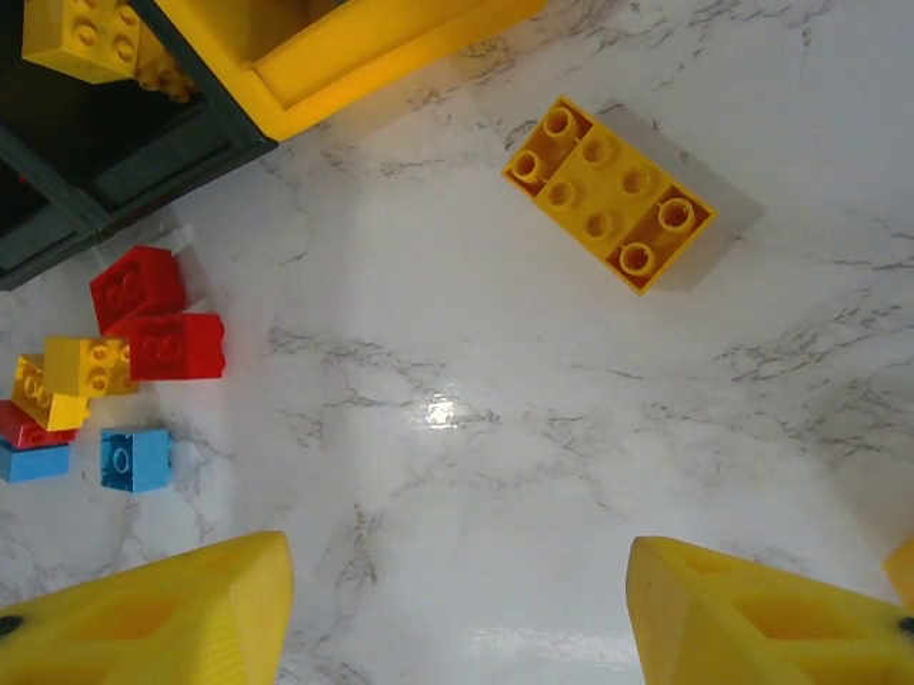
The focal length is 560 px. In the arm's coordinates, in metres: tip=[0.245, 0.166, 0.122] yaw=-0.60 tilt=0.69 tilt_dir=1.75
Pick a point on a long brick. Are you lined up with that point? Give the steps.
Long brick: at (611, 193)
Going straight down, the gripper lands at: (625, 466)
Error right in the image ≈ 0.002 m
Error up in the image ≈ 0.085 m
Image right, in the arm's axes = (cos(yaw), sin(yaw)) = (cos(-0.60), sin(-0.60)) = (0.825, -0.565)
Image up, in the arm's axes = (-sin(yaw), cos(yaw)) = (0.565, 0.825)
Move = error right · image right + error up · image up = 0.002 · (0.825, -0.565) + 0.085 · (0.565, 0.825) = (0.050, 0.069) m
Goal = tip + move = (0.245, 0.166) + (0.050, 0.069) = (0.295, 0.235) m
Length of the move = √(0.050² + 0.069²) = 0.085 m
Lined up (within 0.02 m)? 0.085 ≥ 0.02, so no
